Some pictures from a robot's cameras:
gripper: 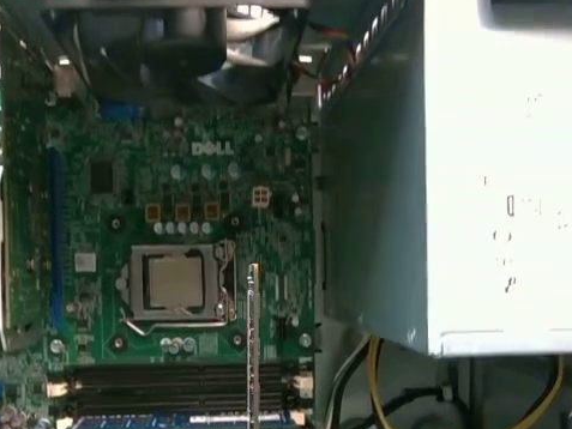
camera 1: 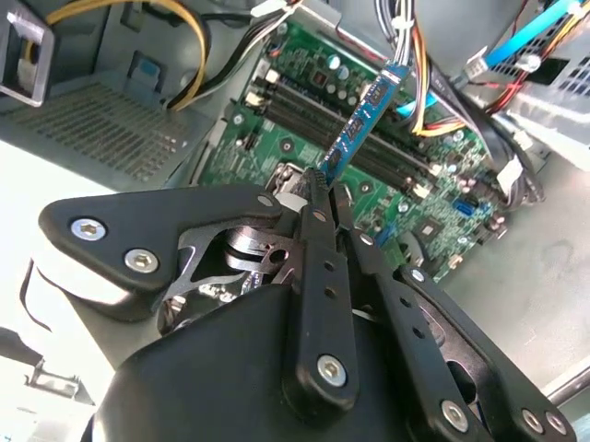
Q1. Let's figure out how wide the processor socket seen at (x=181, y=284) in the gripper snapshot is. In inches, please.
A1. 1.8

